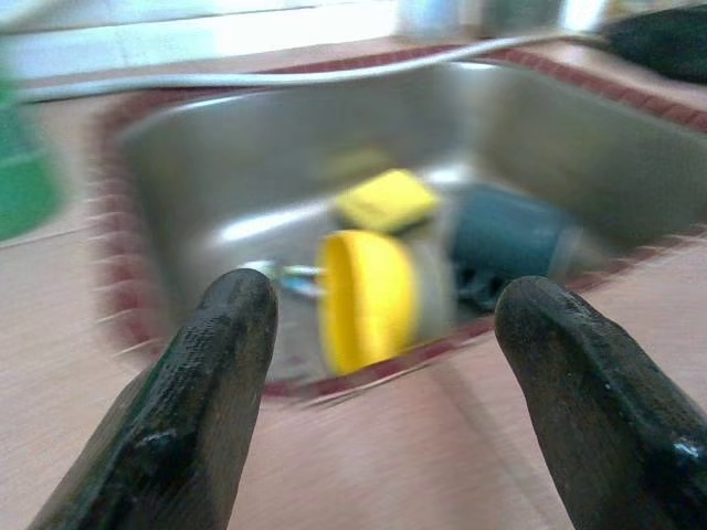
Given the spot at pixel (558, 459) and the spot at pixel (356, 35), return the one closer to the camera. The spot at pixel (558, 459)
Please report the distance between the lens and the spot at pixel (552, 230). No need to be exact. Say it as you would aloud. Thirty-six centimetres
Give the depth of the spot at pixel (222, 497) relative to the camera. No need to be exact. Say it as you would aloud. Seven centimetres
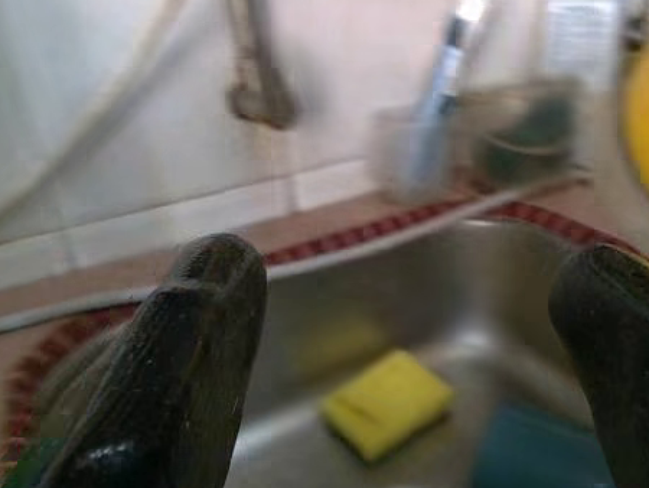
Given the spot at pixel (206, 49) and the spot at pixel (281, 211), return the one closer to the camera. The spot at pixel (206, 49)
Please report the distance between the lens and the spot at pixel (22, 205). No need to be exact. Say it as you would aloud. Forty-three centimetres
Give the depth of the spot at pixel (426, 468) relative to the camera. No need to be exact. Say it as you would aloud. Forty-five centimetres
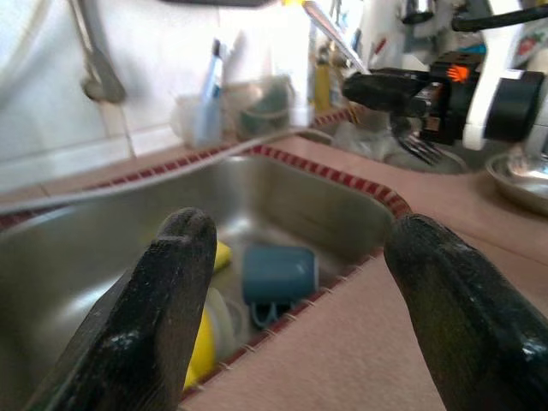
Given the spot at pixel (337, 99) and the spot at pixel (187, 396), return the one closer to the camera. The spot at pixel (187, 396)
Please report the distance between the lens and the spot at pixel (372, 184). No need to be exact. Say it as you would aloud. Forty-three centimetres
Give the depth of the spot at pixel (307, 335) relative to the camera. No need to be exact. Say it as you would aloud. Twenty-three centimetres
